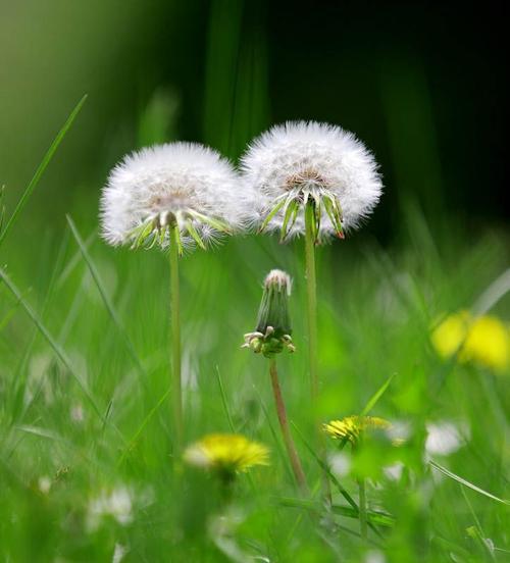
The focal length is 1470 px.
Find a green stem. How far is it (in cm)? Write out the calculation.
Position in the image: (313, 326)
Opposite edges: (307, 204), (329, 502)
Size in the image = sqrt((329 - 307)**2 + (502 - 204)**2) = 299 px
Physical size ~ 9.8 cm
Depth = focal length * physical size / size in the image = 1470 * 9.8 / 299 = 48.2 cm
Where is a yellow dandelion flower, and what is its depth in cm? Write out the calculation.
Position in the image: (226, 453)
Opposite edges: (185, 452), (268, 454)
Size in the image = sqrt((268 - 185)**2 + (454 - 452)**2) = 83 px
Physical size ~ 2.6 cm
Depth = focal length * physical size / size in the image = 1470 * 2.6 / 83 = 46.0 cm
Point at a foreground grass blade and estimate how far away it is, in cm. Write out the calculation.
Position in the image: (105, 297)
Opposite edges: (66, 215), (144, 382)
Size in the image = sqrt((144 - 66)**2 + (382 - 215)**2) = 184 px
Physical size ~ 6.9 cm
Depth = focal length * physical size / size in the image = 1470 * 6.9 / 184 = 55.1 cm
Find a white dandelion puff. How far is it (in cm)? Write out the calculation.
Position in the image: (172, 197)
Opposite edges: (101, 205), (246, 191)
Size in the image = sqrt((246 - 101)**2 + (205 - 191)**2) = 146 px
Physical size ~ 5.1 cm
Depth = focal length * physical size / size in the image = 1470 * 5.1 / 146 = 51.3 cm
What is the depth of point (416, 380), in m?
0.431
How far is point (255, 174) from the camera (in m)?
0.523
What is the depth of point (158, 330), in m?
0.677
